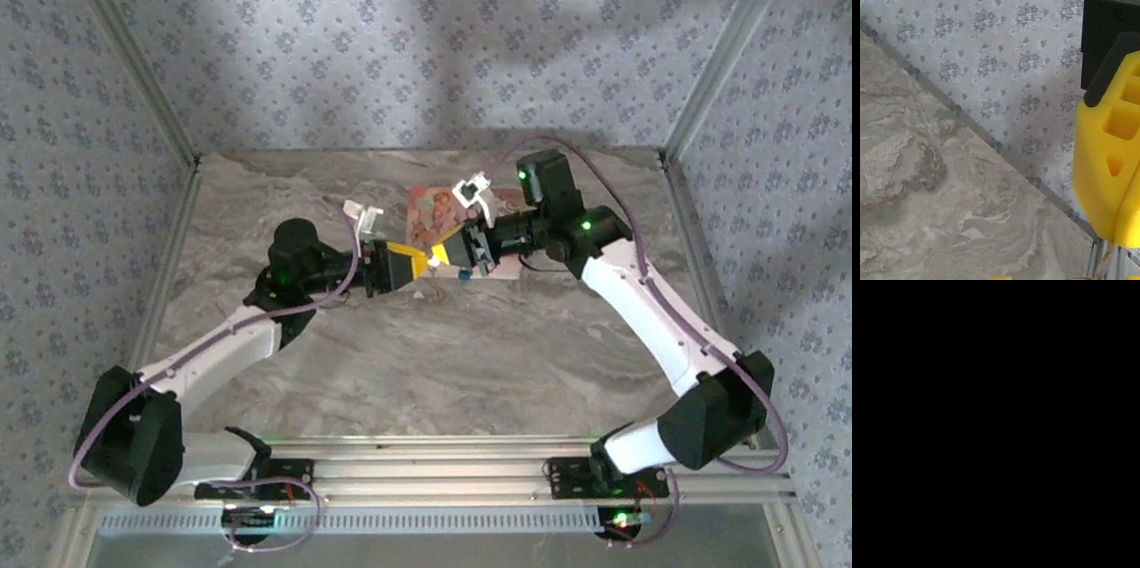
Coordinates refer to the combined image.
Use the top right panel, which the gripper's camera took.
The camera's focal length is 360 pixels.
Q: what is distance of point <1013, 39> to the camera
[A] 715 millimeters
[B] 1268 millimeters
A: [A]
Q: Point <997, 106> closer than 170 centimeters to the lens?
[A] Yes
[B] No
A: [A]
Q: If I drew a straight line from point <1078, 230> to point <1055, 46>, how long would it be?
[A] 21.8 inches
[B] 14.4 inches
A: [B]
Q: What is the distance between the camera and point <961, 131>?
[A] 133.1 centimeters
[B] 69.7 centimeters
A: [B]
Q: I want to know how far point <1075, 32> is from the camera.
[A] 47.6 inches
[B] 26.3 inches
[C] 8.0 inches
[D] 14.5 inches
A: [B]
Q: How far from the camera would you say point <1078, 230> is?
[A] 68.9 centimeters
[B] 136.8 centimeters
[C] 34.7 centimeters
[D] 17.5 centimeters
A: [A]
